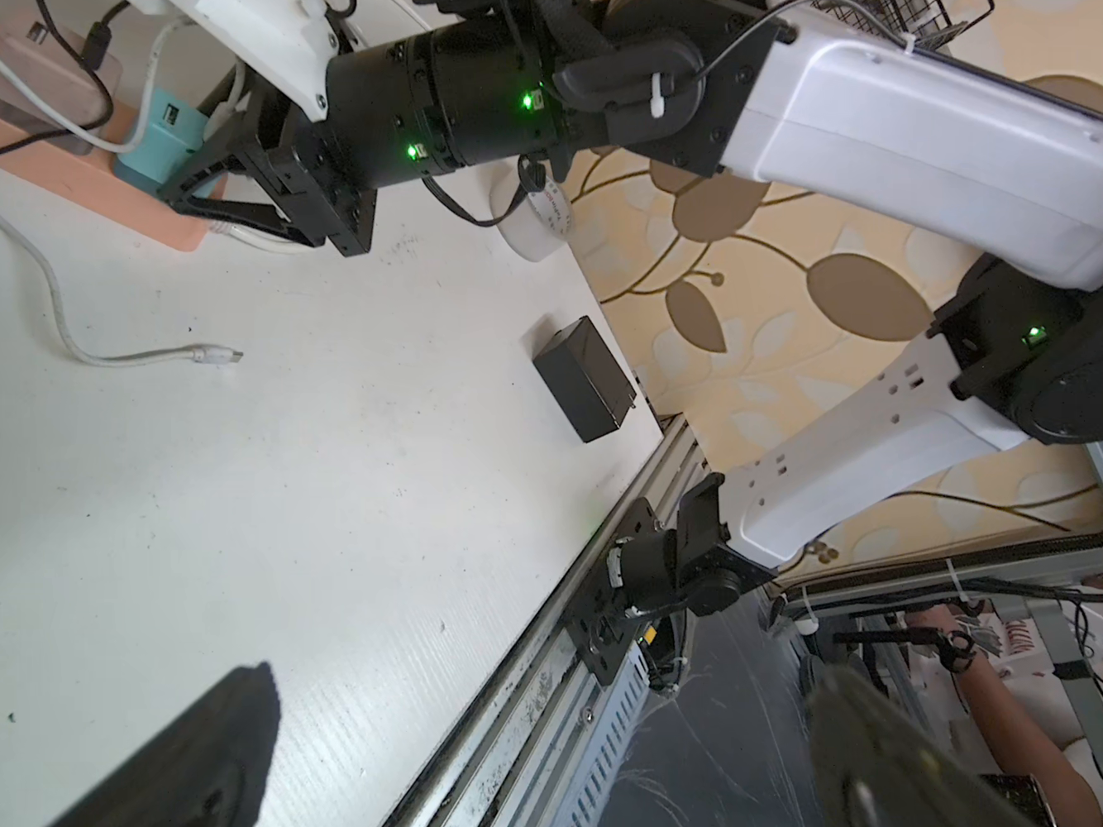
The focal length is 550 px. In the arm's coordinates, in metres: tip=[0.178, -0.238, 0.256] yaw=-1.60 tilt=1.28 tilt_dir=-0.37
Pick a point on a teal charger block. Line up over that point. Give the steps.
Teal charger block: at (174, 134)
Going straight down, the gripper lands at: (97, 777)
Gap right in the picture ≈ -0.092 m (measured in the arm's xy plane; from this camera angle, the point appears right of the landing spot)
Gap up in the picture ≈ 0.247 m
Picture right, in the arm's axes = (cos(yaw), sin(yaw)) = (cos(-1.60), sin(-1.60)) = (-0.029, -1.000)
Picture up, in the arm's axes = (-sin(yaw), cos(yaw)) = (1.000, -0.029)
Move = gap right * picture right + gap up * picture up = -0.092 * (-0.029, -1.000) + 0.247 * (1.000, -0.029) = (0.250, 0.085) m
Goal = tip + move = (0.178, -0.238) + (0.250, 0.085) = (0.428, -0.153) m
Length of the move = sqrt(0.250^2 + 0.085^2) = 0.264 m
Already lined up (within 0.02 m)? 0.264 >= 0.02, so no
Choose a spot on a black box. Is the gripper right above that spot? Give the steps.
Black box: at (581, 372)
Going straight down, the gripper lands at: (97, 777)
Gap right in the picture ≈ 0.260 m
Gap up in the picture ≈ 0.319 m
Picture right, in the arm's axes = (cos(yaw), sin(yaw)) = (cos(-1.60), sin(-1.60)) = (-0.029, -1.000)
Picture up, in the arm's axes = (-sin(yaw), cos(yaw)) = (1.000, -0.029)
Move = gap right * picture right + gap up * picture up = 0.260 * (-0.029, -1.000) + 0.319 * (1.000, -0.029) = (0.311, -0.269) m
Goal = tip + move = (0.178, -0.238) + (0.311, -0.269) = (0.489, -0.507) m
Length of the move = sqrt(0.311^2 + (-0.269)^2) = 0.411 m
Lined up (within 0.02 m)? 0.411 >= 0.02, so no
